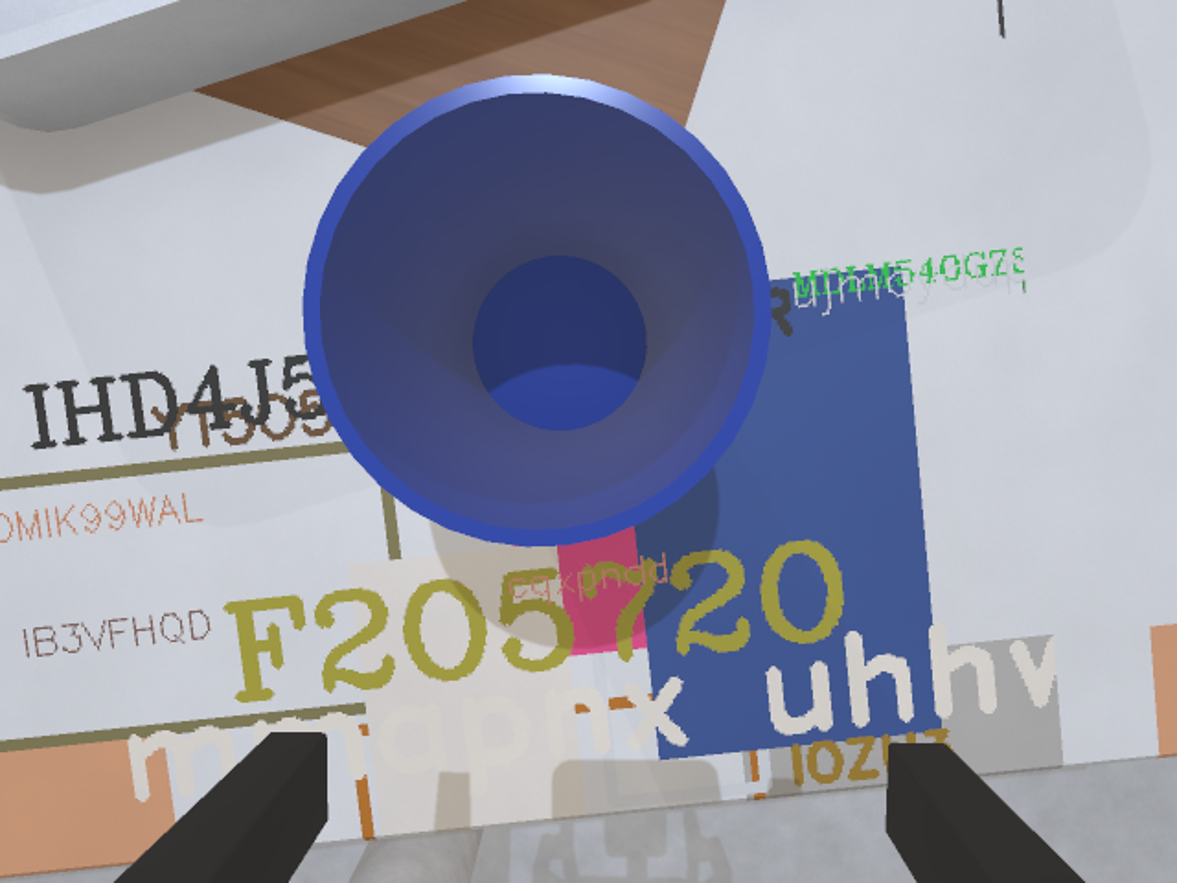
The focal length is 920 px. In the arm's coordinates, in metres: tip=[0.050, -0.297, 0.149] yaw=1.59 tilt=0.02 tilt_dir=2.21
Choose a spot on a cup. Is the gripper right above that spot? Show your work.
Cup: at (536, 309)
Spot straight below the gripper: (599, 582)
Offset right in the image: about -0.019 m
Offset up in the image: about 0.080 m
Image right, in the arm's axes = (cos(yaw), sin(yaw)) = (cos(1.59), sin(1.59)) = (-0.019, 1.000)
Image up, in the arm's axes = (-sin(yaw), cos(yaw)) = (-1.000, -0.019)
Move = offset right * image right + offset up * image up = -0.019 * (-0.019, 1.000) + 0.080 * (-1.000, -0.019) = (-0.080, -0.021) m
Target = tip + move = (0.050, -0.297) + (-0.080, -0.021) = (-0.030, -0.318) m
Distance to move = sqrt((-0.080)^2 + (-0.021)^2) = 0.083 m
Lined up (within 0.02 m)? 0.083 >= 0.02, so no
